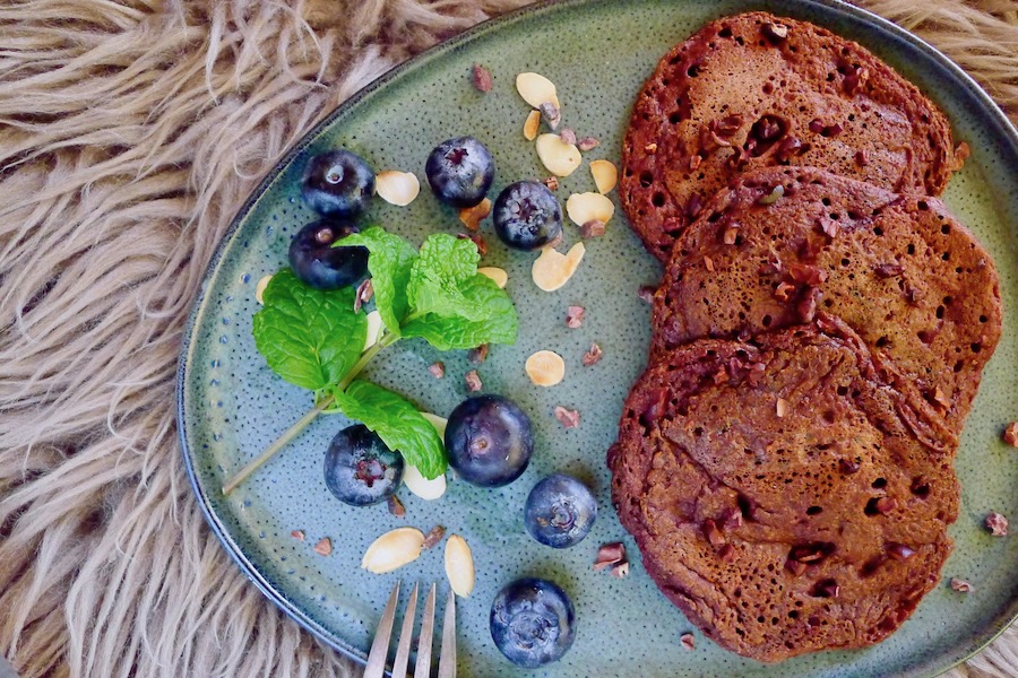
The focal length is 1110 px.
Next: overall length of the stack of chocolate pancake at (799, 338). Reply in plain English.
Judging from the image, the stack of chocolate pancake at (799, 338) is about 12.4 cm long.
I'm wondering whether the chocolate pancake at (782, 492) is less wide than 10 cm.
yes
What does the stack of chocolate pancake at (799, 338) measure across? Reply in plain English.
The stack of chocolate pancake at (799, 338) measures 6.8 cm across.
